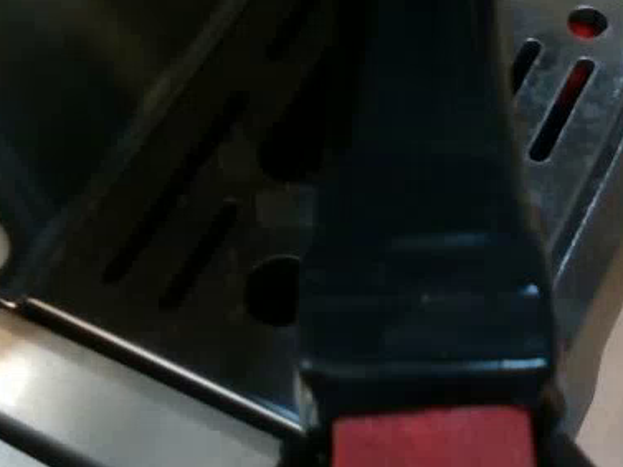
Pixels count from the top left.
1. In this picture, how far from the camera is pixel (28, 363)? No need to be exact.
238 mm
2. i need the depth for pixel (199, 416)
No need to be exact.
226 mm
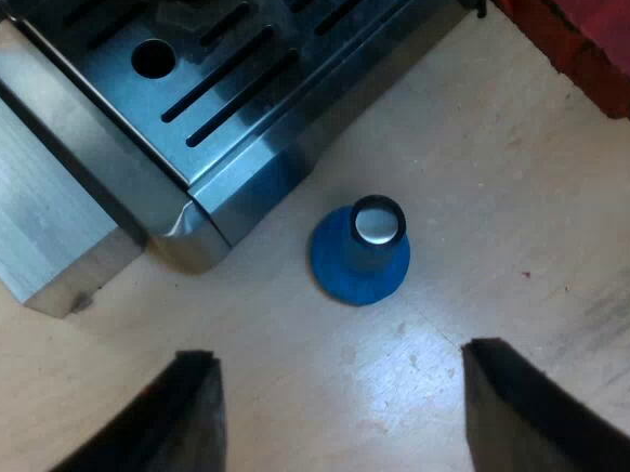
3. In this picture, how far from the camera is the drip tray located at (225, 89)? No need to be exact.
295 mm
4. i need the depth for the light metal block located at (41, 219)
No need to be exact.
282 mm
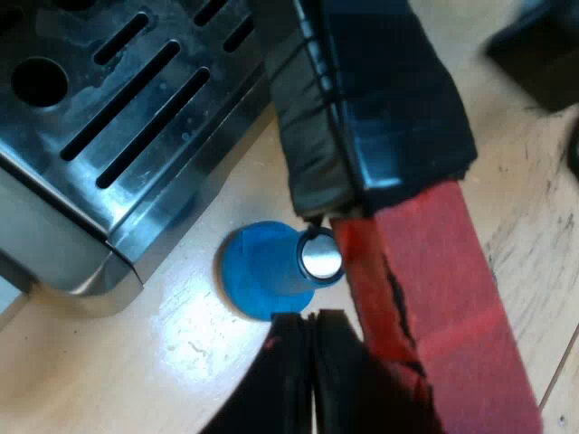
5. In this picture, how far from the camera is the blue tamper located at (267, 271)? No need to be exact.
247 mm
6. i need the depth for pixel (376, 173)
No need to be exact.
85 mm
